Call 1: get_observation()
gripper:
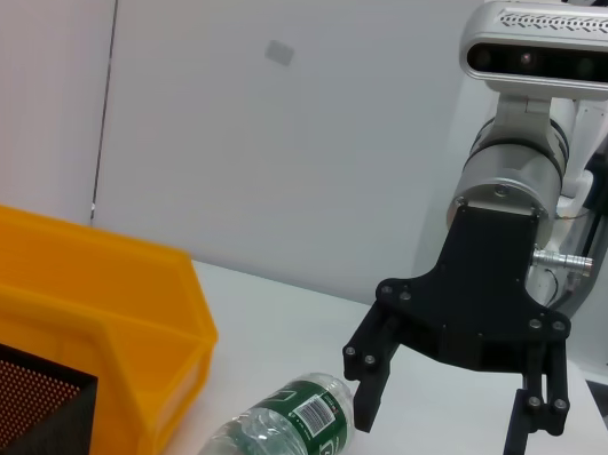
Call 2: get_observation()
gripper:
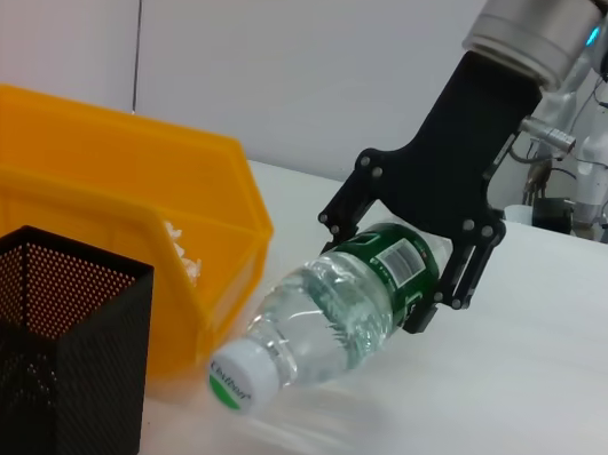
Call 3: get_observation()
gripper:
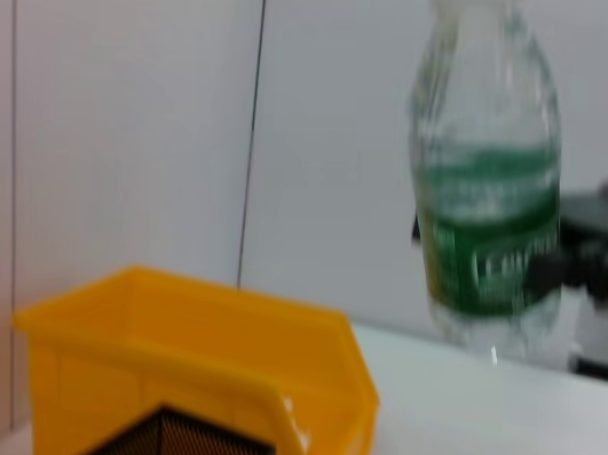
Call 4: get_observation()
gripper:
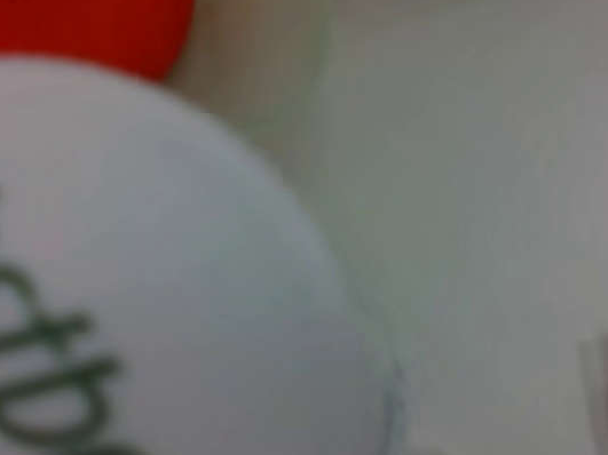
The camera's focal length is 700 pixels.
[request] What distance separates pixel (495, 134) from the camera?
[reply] approx. 21.7 cm
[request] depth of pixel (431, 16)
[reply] approx. 22.5 cm
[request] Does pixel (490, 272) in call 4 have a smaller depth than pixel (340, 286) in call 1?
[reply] yes
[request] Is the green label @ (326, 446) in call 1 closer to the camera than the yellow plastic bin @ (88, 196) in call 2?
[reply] no
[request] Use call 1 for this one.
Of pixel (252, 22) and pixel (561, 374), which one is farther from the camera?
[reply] pixel (252, 22)
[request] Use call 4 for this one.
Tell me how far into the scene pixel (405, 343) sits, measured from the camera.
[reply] approx. 20.1 cm
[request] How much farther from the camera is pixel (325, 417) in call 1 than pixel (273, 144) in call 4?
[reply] 23.9 cm
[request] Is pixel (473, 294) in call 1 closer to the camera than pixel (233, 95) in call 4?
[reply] no
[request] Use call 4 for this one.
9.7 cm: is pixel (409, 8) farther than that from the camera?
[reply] yes
